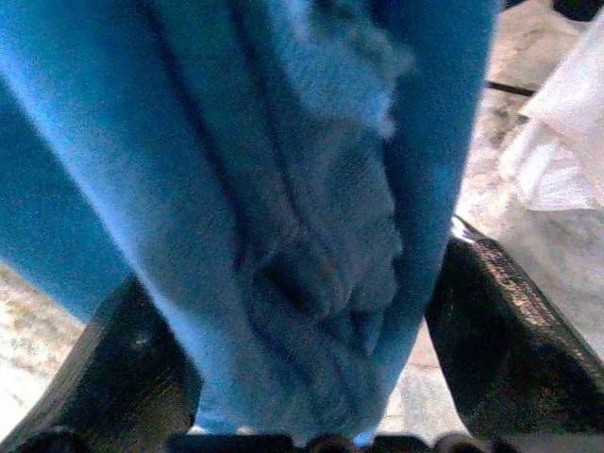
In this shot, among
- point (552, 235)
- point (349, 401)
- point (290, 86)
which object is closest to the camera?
point (290, 86)

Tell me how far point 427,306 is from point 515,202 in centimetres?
87.8

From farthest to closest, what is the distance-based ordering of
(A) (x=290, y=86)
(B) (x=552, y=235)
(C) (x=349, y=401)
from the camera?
1. (B) (x=552, y=235)
2. (C) (x=349, y=401)
3. (A) (x=290, y=86)

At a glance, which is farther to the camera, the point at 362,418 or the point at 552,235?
the point at 552,235

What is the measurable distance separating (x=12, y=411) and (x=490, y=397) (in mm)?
825

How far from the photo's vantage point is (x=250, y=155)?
53mm

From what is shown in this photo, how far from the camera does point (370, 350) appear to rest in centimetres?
7.5

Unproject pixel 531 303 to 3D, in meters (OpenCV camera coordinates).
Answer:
(0.036, 0.013, 0.060)

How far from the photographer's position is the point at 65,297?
0.296ft

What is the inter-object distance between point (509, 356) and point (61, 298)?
0.313ft

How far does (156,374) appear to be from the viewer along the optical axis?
0.197 ft

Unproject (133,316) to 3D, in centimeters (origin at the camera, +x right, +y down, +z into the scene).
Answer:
(-2.7, 1.5, 6.1)

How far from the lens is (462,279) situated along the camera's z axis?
0.070m

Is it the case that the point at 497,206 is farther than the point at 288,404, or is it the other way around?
the point at 497,206

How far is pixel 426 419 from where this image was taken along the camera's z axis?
61.2 cm

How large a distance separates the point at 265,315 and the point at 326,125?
1.28 inches

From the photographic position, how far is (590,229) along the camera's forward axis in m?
0.799

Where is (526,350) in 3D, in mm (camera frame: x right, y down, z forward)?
(34, 19, 58)

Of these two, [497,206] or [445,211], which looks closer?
[445,211]

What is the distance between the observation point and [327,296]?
0.214ft

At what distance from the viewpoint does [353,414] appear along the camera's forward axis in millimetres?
76

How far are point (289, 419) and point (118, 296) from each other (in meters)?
0.037

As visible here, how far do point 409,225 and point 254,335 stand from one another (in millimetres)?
32
